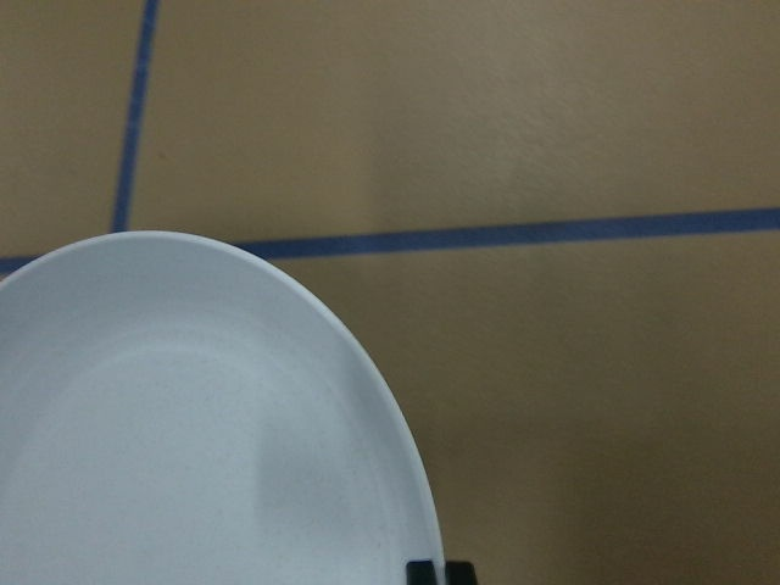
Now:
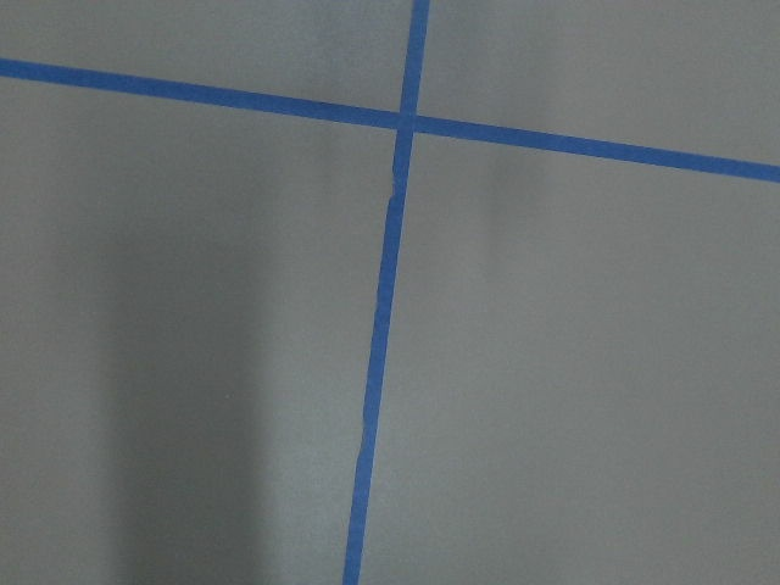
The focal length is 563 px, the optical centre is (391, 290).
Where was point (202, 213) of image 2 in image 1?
[725, 375]
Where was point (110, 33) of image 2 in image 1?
[552, 171]
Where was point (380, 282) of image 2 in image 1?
out of view
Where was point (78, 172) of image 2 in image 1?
[541, 342]
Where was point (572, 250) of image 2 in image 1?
out of view
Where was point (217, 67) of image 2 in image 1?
[696, 183]
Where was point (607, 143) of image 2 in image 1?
out of view
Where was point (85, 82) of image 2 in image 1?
[532, 231]
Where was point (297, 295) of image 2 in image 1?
out of view
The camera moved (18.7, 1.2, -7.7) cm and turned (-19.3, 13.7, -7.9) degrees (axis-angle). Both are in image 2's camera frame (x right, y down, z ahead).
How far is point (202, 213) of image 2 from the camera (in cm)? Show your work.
Same point in image 1: (725, 375)
Lens distortion: small
With the camera's turn undone = (725, 375) rotated by (19.3, -13.7, 7.9) degrees = (561, 216)
Disparity in x = 561 - 202 = 359 px
Pixels from centre = 561 - 391 = 170 px
Depth = (focal length * move right - pixels from centre * move ahead) / disparity = (563 * 18.7 - 170 * (-7.7)) / 359 = (10528.1 - (-1309)) / 359 = 11837.1 / 359 = 33.0 cm
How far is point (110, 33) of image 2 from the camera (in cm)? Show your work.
Same point in image 1: (552, 171)
Lens distortion: small
With the camera's turn undone = (552, 171) rotated by (19.3, -13.7, 7.9) degrees = (454, -23)
Disparity in x = 454 - 110 = 344 px
Pixels from centre = 454 - 391 = 63 px
Depth = (focal length * move right - pixels from centre * move ahead) / disparity = (563 * 18.7 - 63 * (-7.7)) / 344 = (10528.1 - (-485.1)) / 344 = 11013.2 / 344 = 32.0 cm
